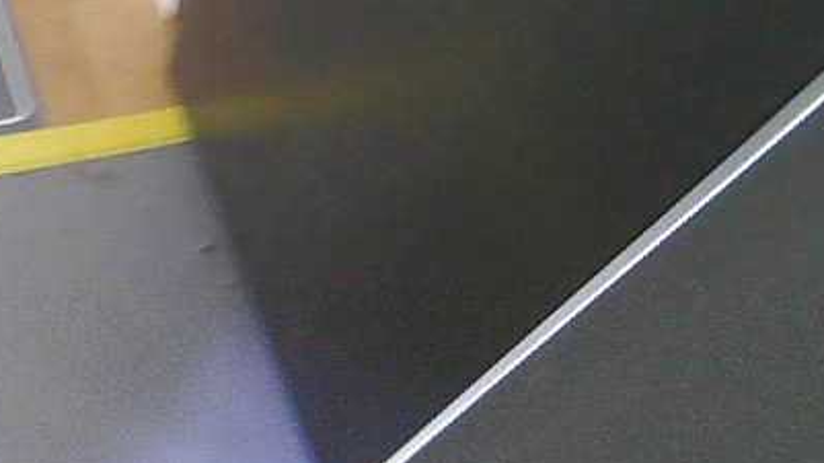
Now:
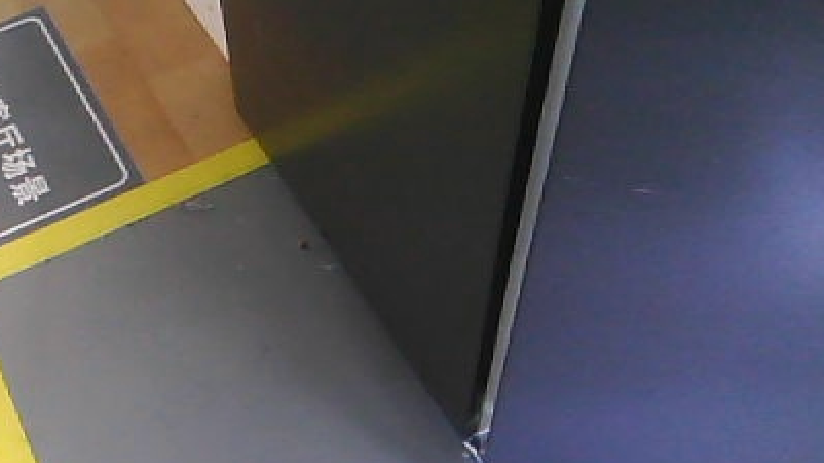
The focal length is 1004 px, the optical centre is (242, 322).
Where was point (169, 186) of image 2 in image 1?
[73, 138]
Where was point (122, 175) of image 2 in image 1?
[20, 110]
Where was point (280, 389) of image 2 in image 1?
[156, 407]
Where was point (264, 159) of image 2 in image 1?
[186, 134]
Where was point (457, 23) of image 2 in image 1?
[521, 182]
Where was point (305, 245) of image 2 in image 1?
[210, 250]
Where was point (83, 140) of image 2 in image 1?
out of view
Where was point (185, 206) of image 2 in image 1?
[88, 169]
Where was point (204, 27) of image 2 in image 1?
out of view
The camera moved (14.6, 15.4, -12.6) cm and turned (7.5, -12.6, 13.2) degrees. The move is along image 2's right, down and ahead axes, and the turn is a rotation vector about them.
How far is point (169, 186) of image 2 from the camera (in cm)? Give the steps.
Same point in image 1: (73, 138)
Lens distortion: small
Corrected for the turn = (73, 138) rotated by (-7.5, 12.6, -13.2) degrees = (273, 290)
Disparity in x = 273 - 169 = 104 px
Pixels from centre = 273 - 242 = 31 px
Depth = (focal length · move right - pixels from centre · move ahead) / disparity = (1004 · 14.6 - 31 · (-12.6)) / 104 = (14658.4 - (-390.6)) / 104 = 15049 / 104 = 144.7 cm
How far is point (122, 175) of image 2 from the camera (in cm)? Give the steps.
Same point in image 1: (20, 110)
Lens distortion: small
Corrected for the turn = (20, 110) rotated by (-7.5, 12.6, -13.2) degrees = (219, 276)
Disparity in y = 276 - 175 = 101 px
Pixels from centre = 276 - 322 = -46 px
Depth = (focal length · move down - pixels from centre · move ahead) / disparity = (1004 · 15.4 - (-46) · (-12.6)) / 101 = (15461.6 - 579.6) / 101 = 14882 / 101 = 147.3 cm
